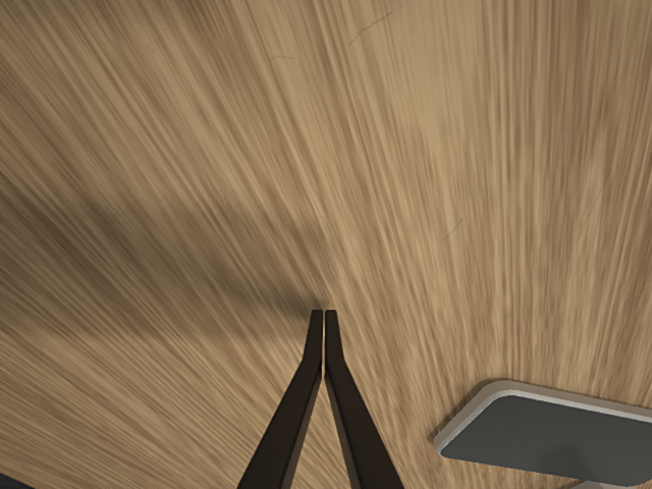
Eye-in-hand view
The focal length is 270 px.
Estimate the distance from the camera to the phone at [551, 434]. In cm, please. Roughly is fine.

15 centimeters

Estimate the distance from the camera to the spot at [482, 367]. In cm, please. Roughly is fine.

13 centimeters

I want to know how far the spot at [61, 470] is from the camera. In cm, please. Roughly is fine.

20 centimeters

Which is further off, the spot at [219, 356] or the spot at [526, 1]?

the spot at [219, 356]

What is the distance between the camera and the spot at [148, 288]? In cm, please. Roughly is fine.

11 centimeters

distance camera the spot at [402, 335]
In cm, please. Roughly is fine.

12 centimeters

